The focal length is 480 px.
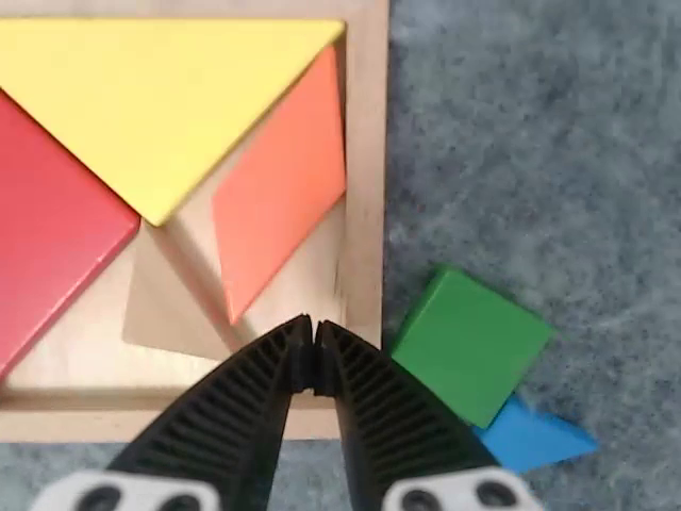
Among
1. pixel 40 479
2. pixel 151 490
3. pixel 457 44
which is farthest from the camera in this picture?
pixel 40 479

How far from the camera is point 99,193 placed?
0.400 ft

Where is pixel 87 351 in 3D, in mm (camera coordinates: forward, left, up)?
(139, 76, -28)

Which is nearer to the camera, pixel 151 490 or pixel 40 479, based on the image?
pixel 151 490

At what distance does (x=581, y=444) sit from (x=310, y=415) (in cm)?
8.0

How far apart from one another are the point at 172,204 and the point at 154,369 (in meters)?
0.051

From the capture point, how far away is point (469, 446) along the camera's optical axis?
0.083 metres

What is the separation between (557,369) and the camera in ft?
0.476

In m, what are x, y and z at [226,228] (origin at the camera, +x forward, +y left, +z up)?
(0.125, 0.032, 0.007)

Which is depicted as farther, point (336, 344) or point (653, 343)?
point (653, 343)

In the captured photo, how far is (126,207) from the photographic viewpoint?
0.124 m

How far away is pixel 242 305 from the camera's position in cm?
12.9

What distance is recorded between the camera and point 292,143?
121 mm

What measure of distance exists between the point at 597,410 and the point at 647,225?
0.190 feet

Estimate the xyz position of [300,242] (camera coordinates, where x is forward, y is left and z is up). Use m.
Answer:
(0.126, 0.013, 0.004)

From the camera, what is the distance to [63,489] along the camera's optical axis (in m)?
0.069

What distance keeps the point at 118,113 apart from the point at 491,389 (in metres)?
0.122

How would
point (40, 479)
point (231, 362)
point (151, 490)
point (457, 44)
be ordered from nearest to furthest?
point (151, 490) < point (231, 362) < point (457, 44) < point (40, 479)

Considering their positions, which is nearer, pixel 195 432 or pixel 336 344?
pixel 195 432

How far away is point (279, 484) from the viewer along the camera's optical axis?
15.1 centimetres

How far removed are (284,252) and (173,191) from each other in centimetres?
3.2

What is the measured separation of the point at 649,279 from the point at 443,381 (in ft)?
0.219

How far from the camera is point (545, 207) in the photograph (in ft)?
0.440
